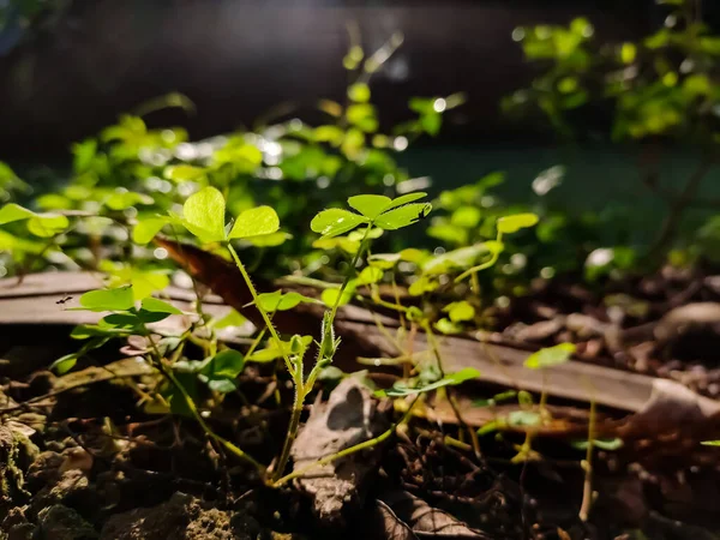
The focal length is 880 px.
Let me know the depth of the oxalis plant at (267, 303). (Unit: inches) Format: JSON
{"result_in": 5.9}
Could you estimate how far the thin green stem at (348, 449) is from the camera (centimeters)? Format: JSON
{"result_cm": 15.4}
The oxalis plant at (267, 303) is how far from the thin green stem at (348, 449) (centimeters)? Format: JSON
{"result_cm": 3.0}
